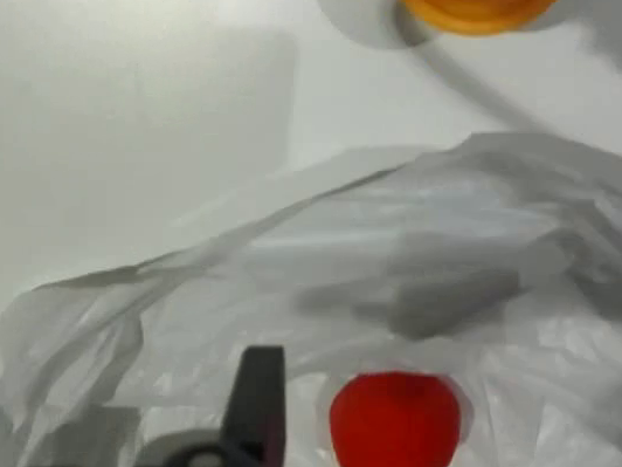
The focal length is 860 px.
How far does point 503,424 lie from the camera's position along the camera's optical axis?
0.309 m

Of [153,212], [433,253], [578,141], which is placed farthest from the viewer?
[153,212]

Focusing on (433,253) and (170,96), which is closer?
(433,253)

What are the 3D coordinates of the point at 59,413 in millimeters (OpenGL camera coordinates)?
(-77, -55, -266)

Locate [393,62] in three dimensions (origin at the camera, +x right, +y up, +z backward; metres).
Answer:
(0.027, 0.056, -0.280)

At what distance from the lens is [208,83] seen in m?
0.289

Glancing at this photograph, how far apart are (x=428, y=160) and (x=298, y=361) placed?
0.081m

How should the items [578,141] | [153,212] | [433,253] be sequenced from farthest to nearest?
1. [153,212]
2. [578,141]
3. [433,253]

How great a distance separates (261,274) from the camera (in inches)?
10.37

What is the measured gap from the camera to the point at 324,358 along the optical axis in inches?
10.44

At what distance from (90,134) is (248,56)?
6.2cm

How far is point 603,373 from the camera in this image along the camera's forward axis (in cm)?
29.3

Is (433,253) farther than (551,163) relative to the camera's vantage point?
No

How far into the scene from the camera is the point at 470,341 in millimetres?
282

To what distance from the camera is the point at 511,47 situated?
10.83 inches

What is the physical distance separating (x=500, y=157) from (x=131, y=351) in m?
0.137

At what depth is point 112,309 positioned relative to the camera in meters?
0.249

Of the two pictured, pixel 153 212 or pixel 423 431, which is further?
pixel 153 212

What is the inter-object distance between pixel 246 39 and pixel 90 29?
52 millimetres

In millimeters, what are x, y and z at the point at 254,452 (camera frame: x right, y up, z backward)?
(-8, -32, -124)

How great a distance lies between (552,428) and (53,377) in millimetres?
174

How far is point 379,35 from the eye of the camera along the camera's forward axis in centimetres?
27.8

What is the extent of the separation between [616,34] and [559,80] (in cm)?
2.2
